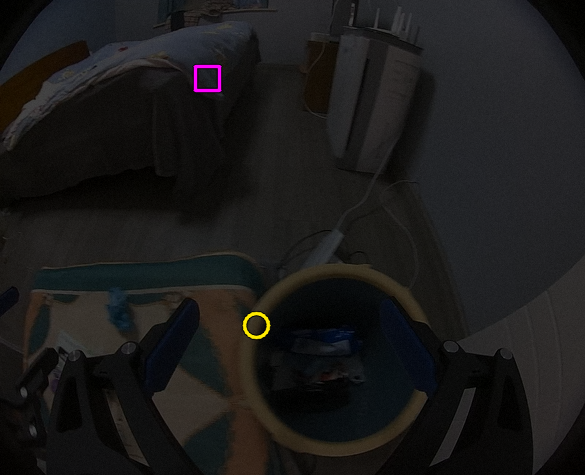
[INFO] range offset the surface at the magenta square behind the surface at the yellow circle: 26.0 cm
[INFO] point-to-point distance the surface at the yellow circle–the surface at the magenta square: 66.8 cm
